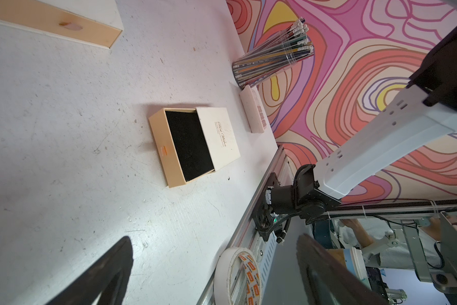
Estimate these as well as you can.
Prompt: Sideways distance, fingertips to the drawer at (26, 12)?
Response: 144 mm to the left

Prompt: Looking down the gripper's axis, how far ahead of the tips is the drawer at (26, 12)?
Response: ~100 mm

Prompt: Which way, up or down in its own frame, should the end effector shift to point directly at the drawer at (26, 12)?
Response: up

